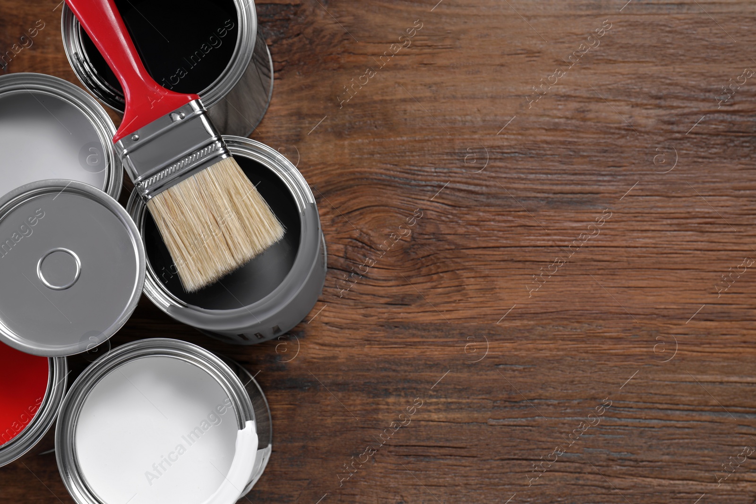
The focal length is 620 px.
Prompt: What does the silver can rim at <291, 277> measure across? A rough figure will do.
Response: 0.10 m

Prompt: Set the gripper width for the light bristles of brush at <213, 224>: how wide is it? A rough figure will do.
Response: 0.05 m

Prompt: What's the camera depth reading for the silver can rim at <291, 277>? A rough figure will do.
Response: 0.33 m

